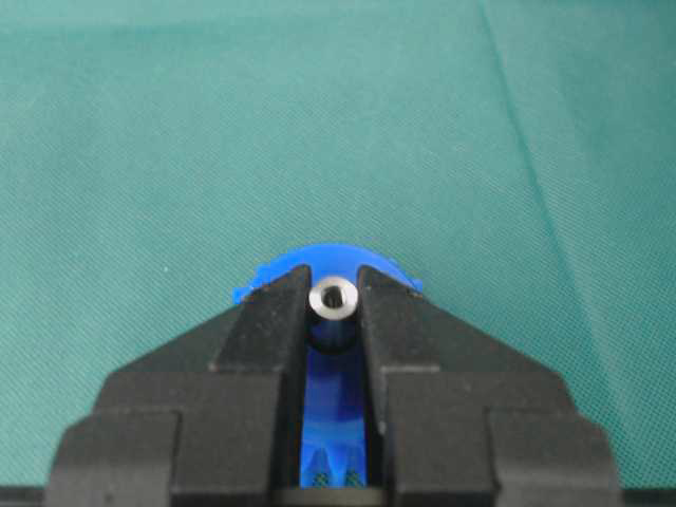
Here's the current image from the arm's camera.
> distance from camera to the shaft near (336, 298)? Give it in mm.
147 mm.
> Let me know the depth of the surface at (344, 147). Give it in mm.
250 mm.
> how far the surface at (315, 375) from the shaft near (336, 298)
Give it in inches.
0.9 in.
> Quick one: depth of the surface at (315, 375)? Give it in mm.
159 mm.
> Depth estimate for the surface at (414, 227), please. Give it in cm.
23.4 cm.
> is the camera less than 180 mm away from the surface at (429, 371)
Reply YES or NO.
YES.
